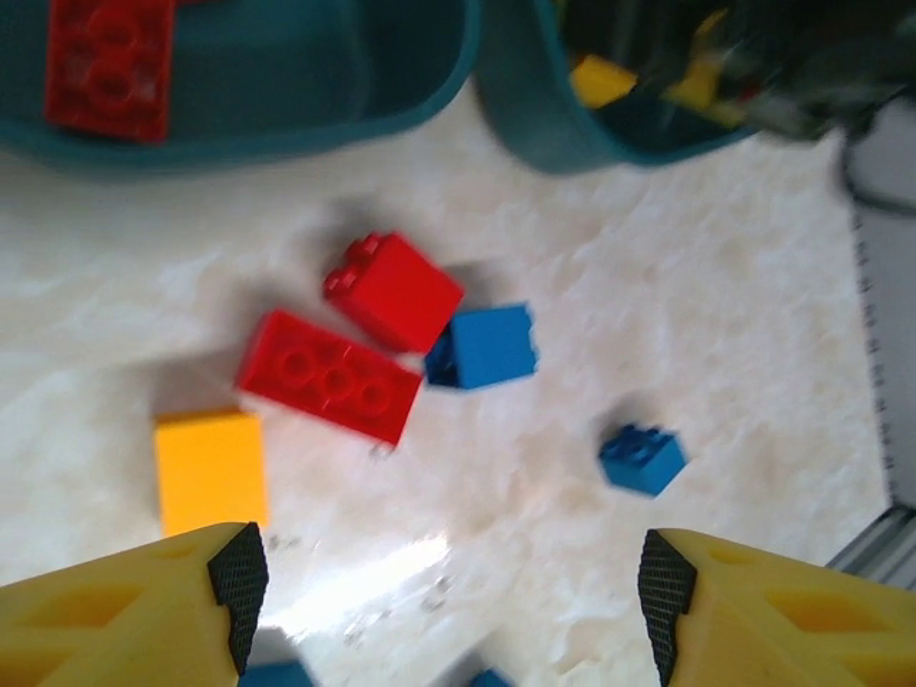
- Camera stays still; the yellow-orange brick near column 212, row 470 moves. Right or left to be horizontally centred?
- Right
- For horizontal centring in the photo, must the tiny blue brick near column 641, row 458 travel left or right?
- Left
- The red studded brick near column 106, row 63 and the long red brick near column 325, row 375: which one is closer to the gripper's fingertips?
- The long red brick
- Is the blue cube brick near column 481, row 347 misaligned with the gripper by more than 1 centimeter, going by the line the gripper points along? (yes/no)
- Yes
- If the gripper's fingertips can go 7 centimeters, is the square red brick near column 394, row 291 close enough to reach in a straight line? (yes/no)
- No
